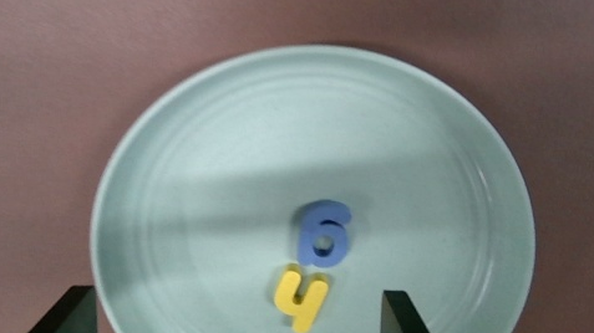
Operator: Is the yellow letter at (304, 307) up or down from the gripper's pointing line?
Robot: To aim directly at the yellow letter at (304, 307), the end effector must shift, in its own frame, down.
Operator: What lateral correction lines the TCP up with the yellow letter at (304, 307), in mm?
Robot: The left-right offset of the yellow letter at (304, 307) with respect to the end effector is 27 mm right.
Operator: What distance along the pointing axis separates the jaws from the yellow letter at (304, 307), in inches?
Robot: The forward distance from the fingertips along the gripper's axis to the yellow letter at (304, 307) is 2.9 in.
